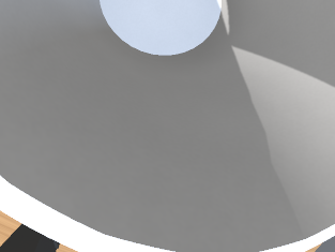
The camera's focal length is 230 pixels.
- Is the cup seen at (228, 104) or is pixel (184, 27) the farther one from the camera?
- Pixel (184, 27) lies farther out.
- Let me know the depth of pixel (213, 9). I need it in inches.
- Estimated at 3.8 in.
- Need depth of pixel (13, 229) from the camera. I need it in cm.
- Estimated at 12.2 cm.
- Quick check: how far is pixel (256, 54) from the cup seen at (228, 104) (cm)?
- 2.9 cm
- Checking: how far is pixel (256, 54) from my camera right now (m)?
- Pixel (256, 54) sits about 0.068 m away.
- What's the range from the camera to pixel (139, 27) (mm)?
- I'd estimate 93 mm.
